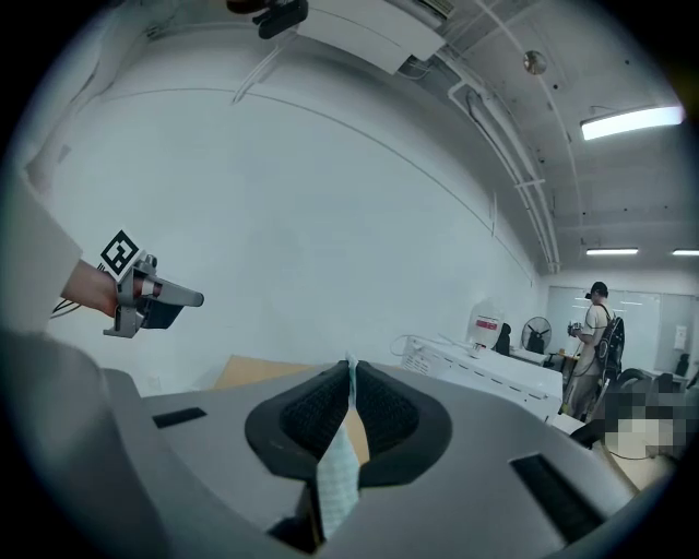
Query: I'd like the distance from the camera to the table near 263,372. Roughly is fine.
Result: I'd say 53 cm.
Query: I'm trying to figure out if point 234,248 or the wall near 329,219 is closer to the camera. Which?
Result: point 234,248
Query: Looking at this photo, what's the depth of point 453,200? Roughly is fine.
Result: 125 cm, roughly.
